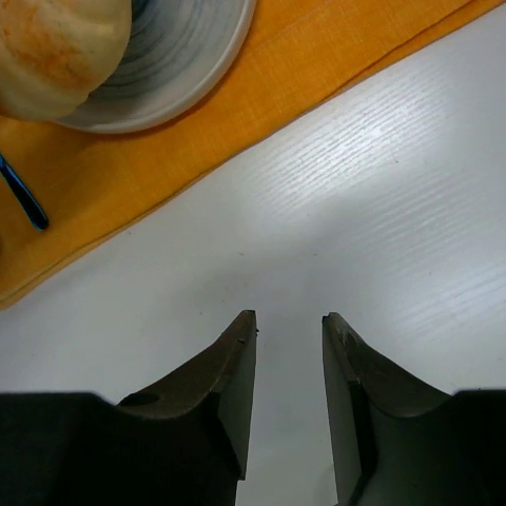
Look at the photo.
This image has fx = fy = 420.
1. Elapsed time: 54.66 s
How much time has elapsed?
54.66 seconds
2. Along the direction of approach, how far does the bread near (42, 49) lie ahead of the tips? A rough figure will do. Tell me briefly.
Approximately 4 inches.
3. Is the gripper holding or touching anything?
No, its jaws are open with nothing between them.
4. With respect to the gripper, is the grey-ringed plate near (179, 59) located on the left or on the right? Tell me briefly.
Should be left.
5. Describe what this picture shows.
Two dark gripper jaws are open above a white table, with an orange cloth at the upper left holding a grey plate, a pale rounded item that looks like a bread roll, and part of a dark, slim handle.
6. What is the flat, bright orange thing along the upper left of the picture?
It is a piece of cloth, like a placemat or napkin, spread on the table.
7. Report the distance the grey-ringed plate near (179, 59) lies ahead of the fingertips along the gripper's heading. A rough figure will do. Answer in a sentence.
The grey-ringed plate near (179, 59) is 7 inches ahead.
